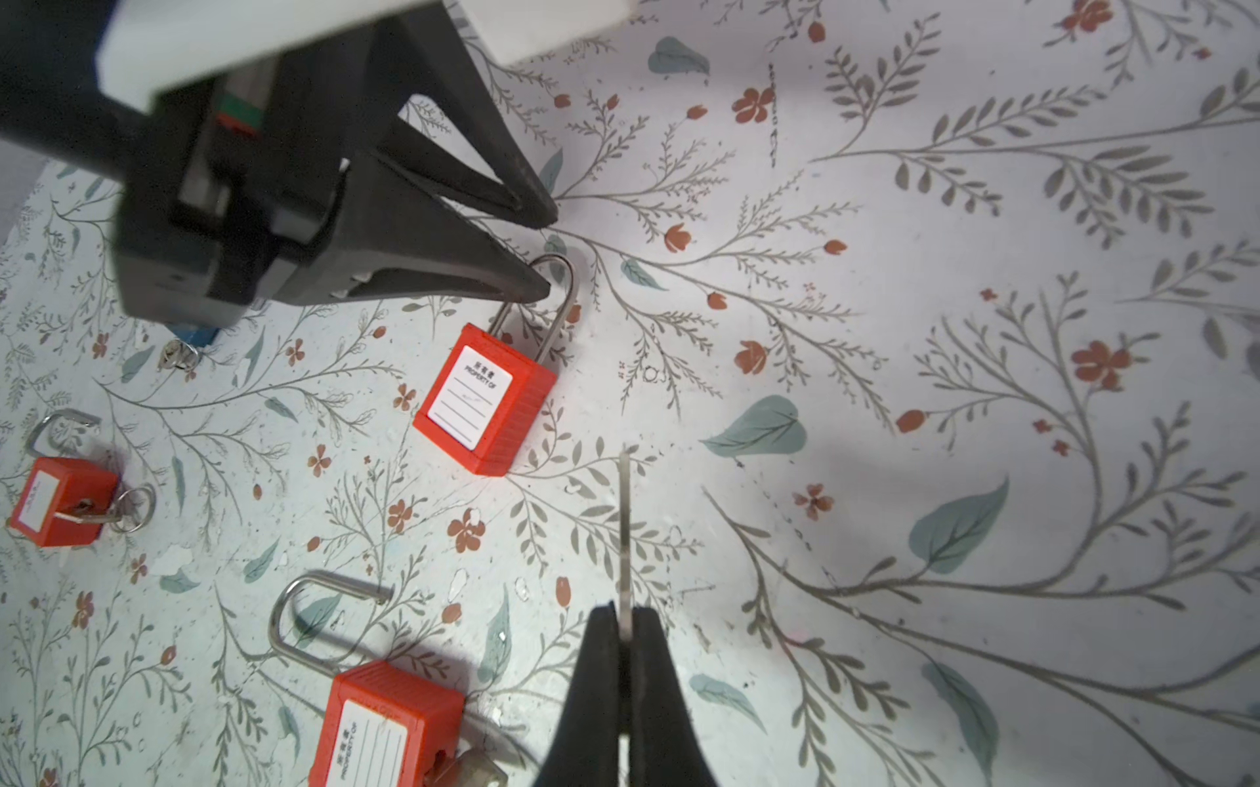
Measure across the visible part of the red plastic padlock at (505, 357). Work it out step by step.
Physical size ≈ 4.2 cm
Edges: (461, 333), (553, 384)
Size in pixels = √((553 - 461)² + (384 - 333)²) = 105 px
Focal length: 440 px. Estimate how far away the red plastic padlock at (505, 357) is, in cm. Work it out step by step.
Distance = focal length · physical size / size in pixels = 440 · 4.2 / 105 = 17.6 cm
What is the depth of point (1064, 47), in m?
0.15
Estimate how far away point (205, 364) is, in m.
0.26
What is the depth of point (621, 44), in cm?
21.1
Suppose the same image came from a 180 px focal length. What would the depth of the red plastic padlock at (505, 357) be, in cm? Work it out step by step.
Distance = focal length · physical size / size in pixels = 180 · 4.2 / 105 = 7.2 cm
